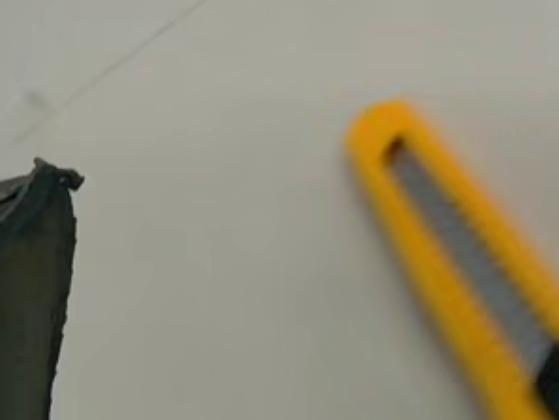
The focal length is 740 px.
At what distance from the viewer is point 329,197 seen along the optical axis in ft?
0.81

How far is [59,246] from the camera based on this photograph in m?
0.09

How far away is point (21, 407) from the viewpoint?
74 millimetres

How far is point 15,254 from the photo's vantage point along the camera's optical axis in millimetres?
74

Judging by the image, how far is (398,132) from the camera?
0.23 meters

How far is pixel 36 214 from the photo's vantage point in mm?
82

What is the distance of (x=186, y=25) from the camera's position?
35.5cm

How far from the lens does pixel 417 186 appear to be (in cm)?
22.0

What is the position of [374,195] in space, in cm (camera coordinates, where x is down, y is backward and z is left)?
(-0.4, -22.8, -2.9)

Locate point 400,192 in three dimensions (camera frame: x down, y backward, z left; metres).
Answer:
(-0.005, -0.221, -0.036)

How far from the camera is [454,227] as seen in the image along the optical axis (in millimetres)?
207
